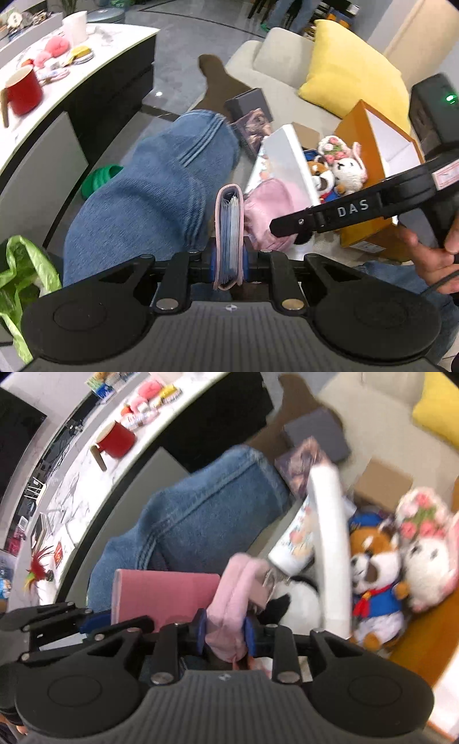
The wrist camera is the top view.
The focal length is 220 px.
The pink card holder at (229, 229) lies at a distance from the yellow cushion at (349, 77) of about 23.3in.
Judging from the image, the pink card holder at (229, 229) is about 2.8in long.
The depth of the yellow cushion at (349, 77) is 18.8in.
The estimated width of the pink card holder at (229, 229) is 0.7in.
